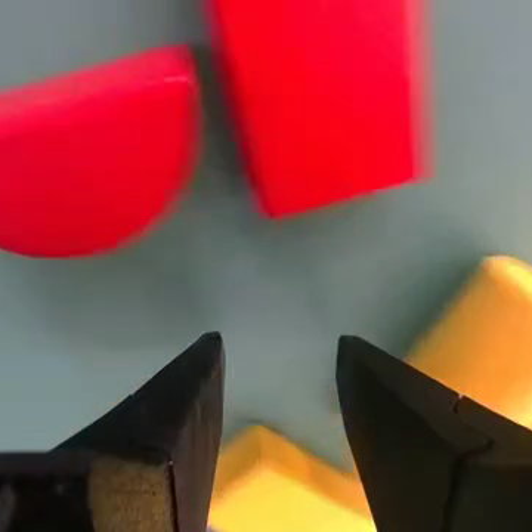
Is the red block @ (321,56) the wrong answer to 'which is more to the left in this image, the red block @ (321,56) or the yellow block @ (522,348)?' No.
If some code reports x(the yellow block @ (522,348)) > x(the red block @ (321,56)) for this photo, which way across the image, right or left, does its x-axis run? Right.
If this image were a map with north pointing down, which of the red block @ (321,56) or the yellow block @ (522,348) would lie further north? The yellow block.
